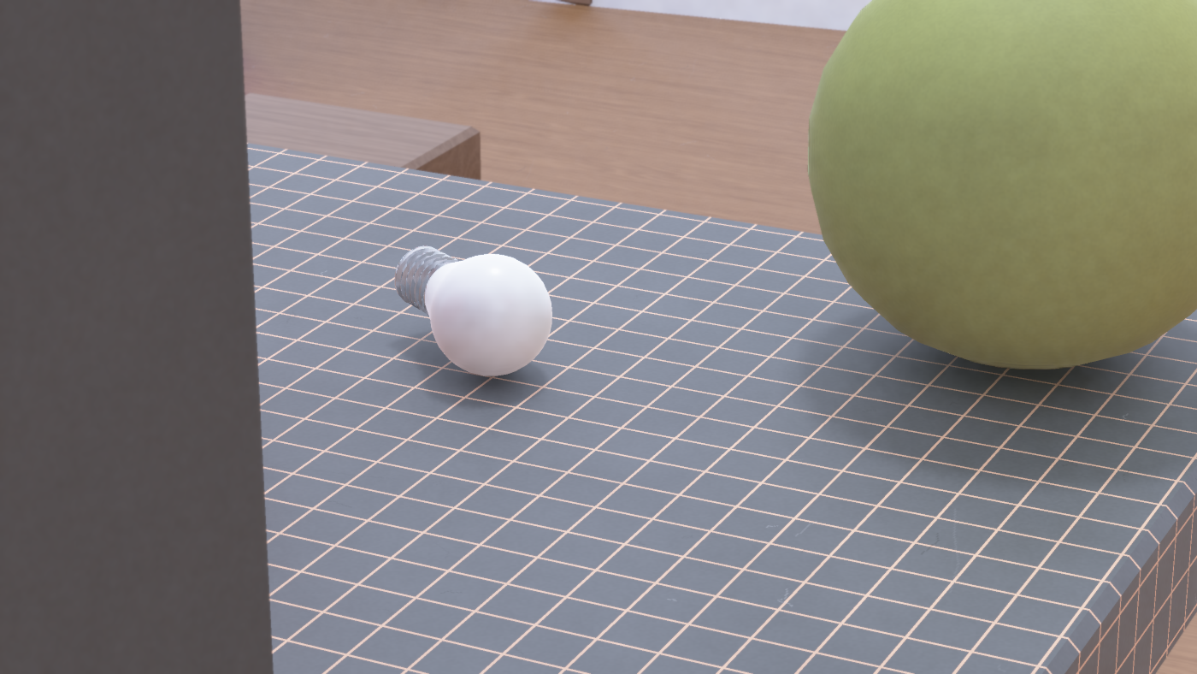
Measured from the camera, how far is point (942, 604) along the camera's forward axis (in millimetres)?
465

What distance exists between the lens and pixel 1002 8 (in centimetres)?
51.9

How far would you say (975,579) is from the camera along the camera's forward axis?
473 mm

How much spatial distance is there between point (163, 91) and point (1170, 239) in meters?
0.30

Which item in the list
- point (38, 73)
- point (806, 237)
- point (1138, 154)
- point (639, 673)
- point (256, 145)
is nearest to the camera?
point (38, 73)

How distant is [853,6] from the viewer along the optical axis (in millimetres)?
3255

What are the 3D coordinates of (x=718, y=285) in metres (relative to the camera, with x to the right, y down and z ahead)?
(0.024, -0.010, 0.594)

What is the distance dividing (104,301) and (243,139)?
2.1 centimetres

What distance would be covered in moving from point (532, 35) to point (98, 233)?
3.03m

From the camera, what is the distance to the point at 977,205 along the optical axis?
51.2cm

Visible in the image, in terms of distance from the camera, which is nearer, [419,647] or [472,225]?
[419,647]

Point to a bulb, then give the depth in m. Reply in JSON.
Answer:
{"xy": [478, 308], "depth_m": 0.538}

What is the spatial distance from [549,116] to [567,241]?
2.37 m

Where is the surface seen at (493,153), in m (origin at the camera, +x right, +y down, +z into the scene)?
(-0.101, -0.177, 2.875)

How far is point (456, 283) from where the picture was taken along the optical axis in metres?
0.54

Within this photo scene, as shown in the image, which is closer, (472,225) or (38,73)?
(38,73)

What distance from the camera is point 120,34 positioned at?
0.24 m

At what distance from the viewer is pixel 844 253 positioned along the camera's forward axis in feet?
1.77
